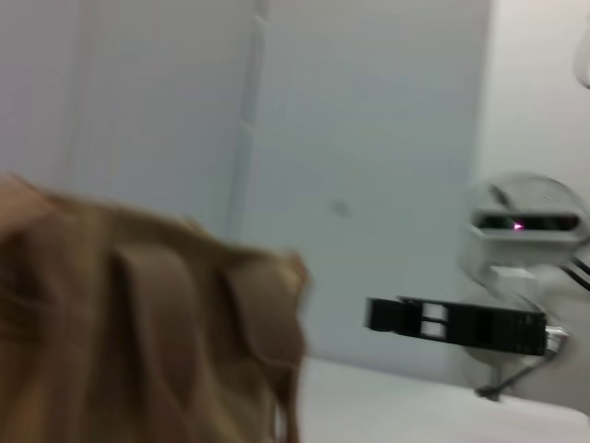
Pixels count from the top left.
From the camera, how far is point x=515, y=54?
I'd say 185.0 centimetres.

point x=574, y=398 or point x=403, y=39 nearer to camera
Point x=403, y=39 is nearer.

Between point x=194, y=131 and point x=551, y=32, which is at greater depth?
Point x=551, y=32 is deeper.

